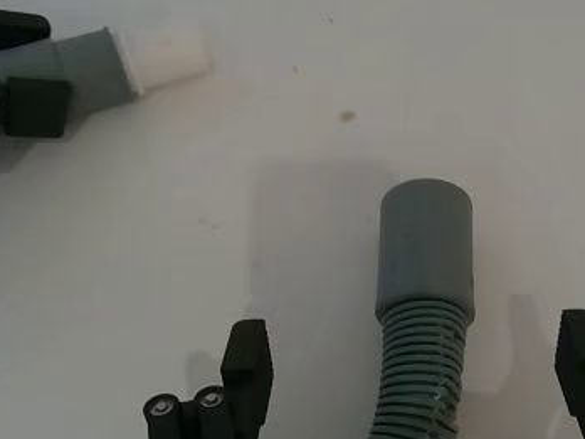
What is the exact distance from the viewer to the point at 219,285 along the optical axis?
18.9cm

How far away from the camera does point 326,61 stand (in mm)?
224

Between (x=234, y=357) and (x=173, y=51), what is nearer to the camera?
(x=234, y=357)

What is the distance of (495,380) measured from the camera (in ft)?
0.550

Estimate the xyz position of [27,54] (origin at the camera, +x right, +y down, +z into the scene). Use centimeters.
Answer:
(-7.6, -4.8, 21.0)

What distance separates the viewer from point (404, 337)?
0.153m

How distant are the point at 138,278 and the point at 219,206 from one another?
31mm

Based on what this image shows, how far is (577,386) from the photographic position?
0.478 feet

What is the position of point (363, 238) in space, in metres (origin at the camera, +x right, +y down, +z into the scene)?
(0.021, 0.005, 0.192)

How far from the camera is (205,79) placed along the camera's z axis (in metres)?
0.225

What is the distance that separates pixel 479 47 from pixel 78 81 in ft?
0.421

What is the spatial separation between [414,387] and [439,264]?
31mm

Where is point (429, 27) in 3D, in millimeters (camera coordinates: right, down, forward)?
(48, -66, 229)

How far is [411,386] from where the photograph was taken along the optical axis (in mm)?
147

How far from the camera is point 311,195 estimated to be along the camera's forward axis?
0.200 m

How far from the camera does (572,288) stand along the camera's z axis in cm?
17.8

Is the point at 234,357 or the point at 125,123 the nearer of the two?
the point at 234,357

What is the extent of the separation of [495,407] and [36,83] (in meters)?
0.158

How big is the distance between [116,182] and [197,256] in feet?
0.120
